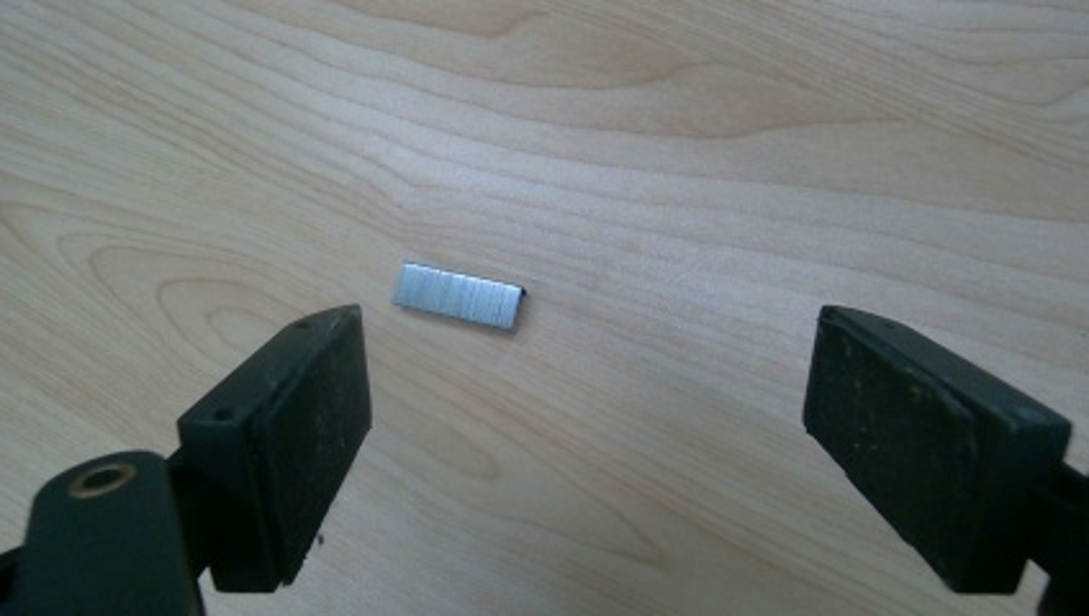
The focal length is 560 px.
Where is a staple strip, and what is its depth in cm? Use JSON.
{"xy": [458, 299], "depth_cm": 15.5}
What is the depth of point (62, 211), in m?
0.190
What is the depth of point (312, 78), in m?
0.184
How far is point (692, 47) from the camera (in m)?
0.165
